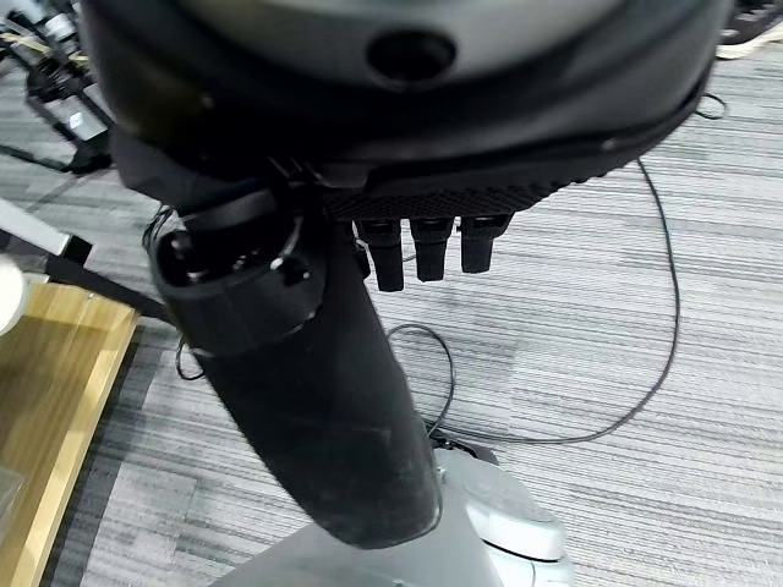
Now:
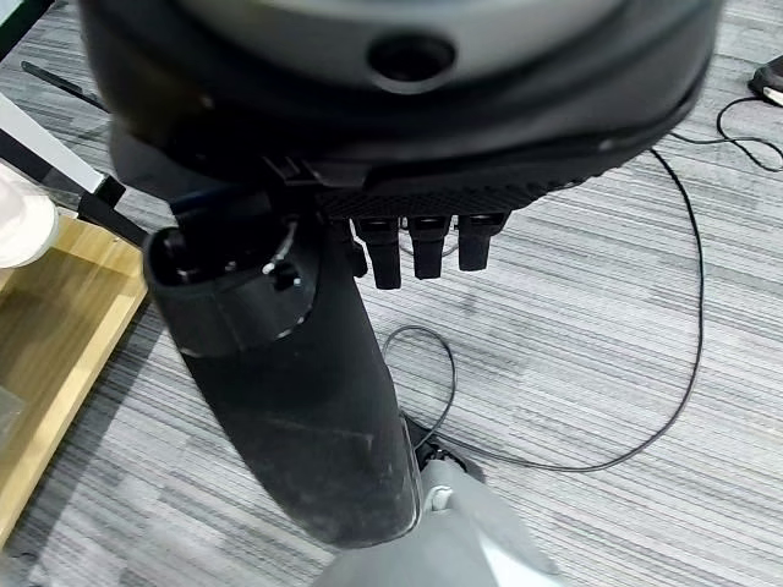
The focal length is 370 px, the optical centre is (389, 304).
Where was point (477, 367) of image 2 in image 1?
[470, 357]
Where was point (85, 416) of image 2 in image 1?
[87, 479]
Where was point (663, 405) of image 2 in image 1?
[653, 361]
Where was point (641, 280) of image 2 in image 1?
[610, 246]
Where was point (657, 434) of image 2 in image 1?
[653, 390]
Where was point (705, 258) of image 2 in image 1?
[666, 214]
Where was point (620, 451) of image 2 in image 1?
[621, 413]
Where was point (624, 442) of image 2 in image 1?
[623, 403]
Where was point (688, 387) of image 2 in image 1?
[673, 339]
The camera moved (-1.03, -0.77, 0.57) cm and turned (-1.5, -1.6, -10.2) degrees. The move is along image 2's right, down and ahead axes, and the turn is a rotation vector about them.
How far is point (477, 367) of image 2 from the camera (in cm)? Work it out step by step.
Same point in image 1: (470, 357)
Lens distortion: small
With the camera's turn undone = (470, 357) rotated by (1.5, 1.6, 10.2) degrees = (471, 362)
Shift in x = 471 - 477 = -6 px, too small to triangulate
Depth ≈ 64.1 cm
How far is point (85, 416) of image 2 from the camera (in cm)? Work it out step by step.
Same point in image 1: (87, 479)
Lens distortion: small
With the camera's turn undone = (87, 479) rotated by (1.5, 1.6, 10.2) degrees = (82, 410)
Shift in y = 410 - 416 = -6 px, too small to triangulate
Depth ≈ 69.4 cm
